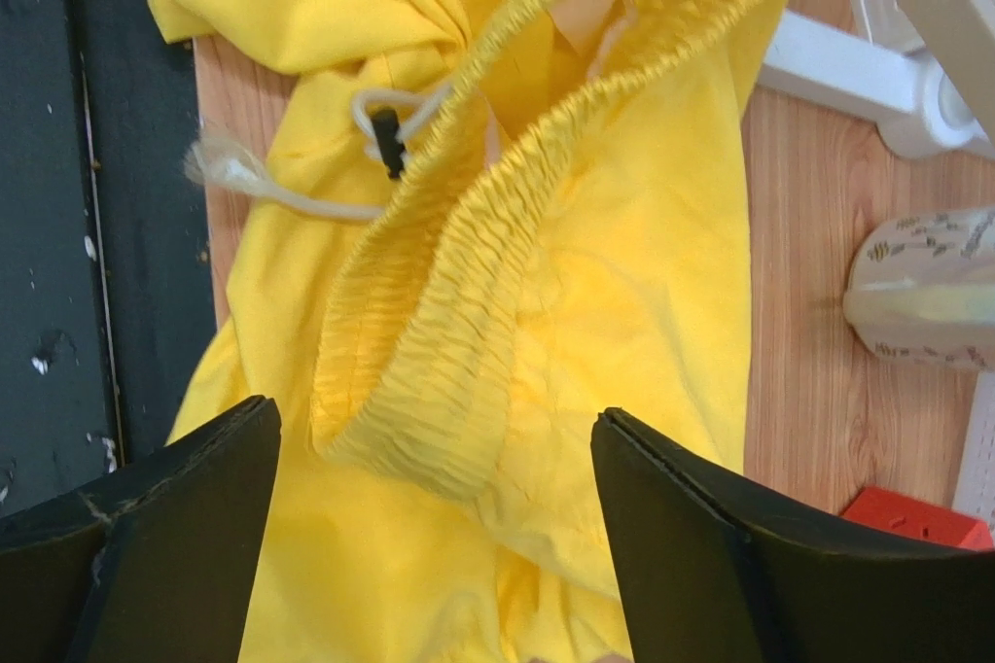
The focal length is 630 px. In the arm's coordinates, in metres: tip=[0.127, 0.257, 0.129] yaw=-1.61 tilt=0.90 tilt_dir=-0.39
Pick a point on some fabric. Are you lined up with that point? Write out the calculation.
Fabric: pixel (444, 329)
Going straight down, the gripper lands at: (388, 400)
Gap right in the image ~ 0.017 m
Gap up in the image ~ 0.021 m
Image right, in the arm's axes = (cos(yaw), sin(yaw)) = (cos(-1.61), sin(-1.61)) = (-0.039, -0.999)
Image up, in the arm's axes = (-sin(yaw), cos(yaw)) = (0.999, -0.039)
Move = gap right * image right + gap up * image up = 0.017 * (-0.039, -0.999) + 0.021 * (0.999, -0.039) = (0.020, -0.018) m
Target = tip + move = (0.127, 0.257) + (0.020, -0.018) = (0.147, 0.239) m
Length of the move = sqrt(0.020**2 + (-0.018)**2) = 0.027 m
Lined up (within 0.02 m)? 0.027 >= 0.02, so no
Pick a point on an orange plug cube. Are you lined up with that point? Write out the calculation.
Orange plug cube: pixel (881, 508)
Going straight down, the gripper lands at: (388, 400)
Gap right in the image ~ 0.318 m
Gap up in the image ~ -0.092 m
Image right, in the arm's axes = (cos(yaw), sin(yaw)) = (cos(-1.61), sin(-1.61)) = (-0.039, -0.999)
Image up, in the arm's axes = (-sin(yaw), cos(yaw)) = (0.999, -0.039)
Move = gap right * image right + gap up * image up = 0.318 * (-0.039, -0.999) + (-0.092) * (0.999, -0.039) = (-0.104, -0.314) m
Target = tip + move = (0.127, 0.257) + (-0.104, -0.314) = (0.023, -0.057) m
Length of the move = sqrt((-0.104)**2 + (-0.314)**2) = 0.331 m
Lined up (within 0.02 m)? 0.331 >= 0.02, so no
